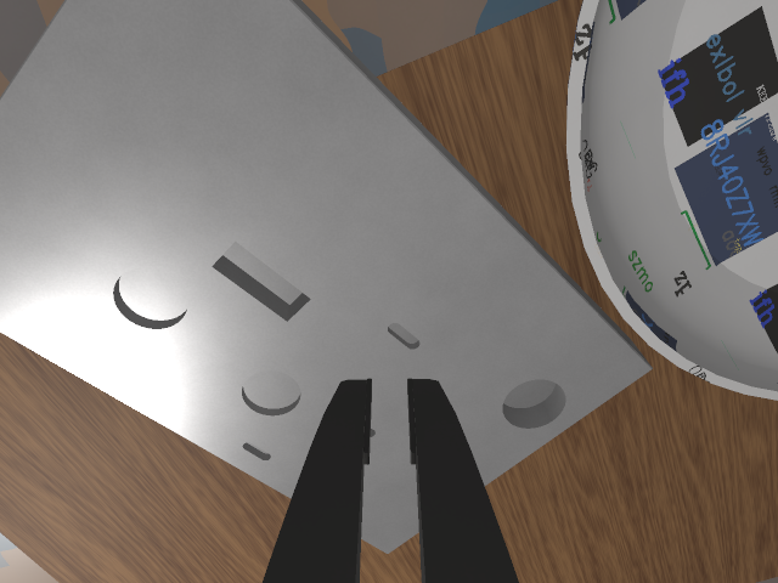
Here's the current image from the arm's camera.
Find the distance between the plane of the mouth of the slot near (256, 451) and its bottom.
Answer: 0.4cm
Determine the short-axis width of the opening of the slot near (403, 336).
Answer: 0.5cm
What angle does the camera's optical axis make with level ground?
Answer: 60 degrees
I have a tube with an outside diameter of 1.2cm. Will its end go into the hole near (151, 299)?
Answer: yes
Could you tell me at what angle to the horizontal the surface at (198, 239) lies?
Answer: 0 degrees
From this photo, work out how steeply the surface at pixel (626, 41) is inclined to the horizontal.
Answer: 22 degrees
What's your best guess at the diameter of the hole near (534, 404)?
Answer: 2.5cm
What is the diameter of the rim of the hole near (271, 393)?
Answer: 2.2cm
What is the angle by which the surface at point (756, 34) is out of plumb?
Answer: 90 degrees
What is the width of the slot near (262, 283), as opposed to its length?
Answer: 1.2cm
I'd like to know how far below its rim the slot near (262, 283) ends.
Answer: 1.1cm
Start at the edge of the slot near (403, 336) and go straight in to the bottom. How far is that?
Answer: 0.3cm
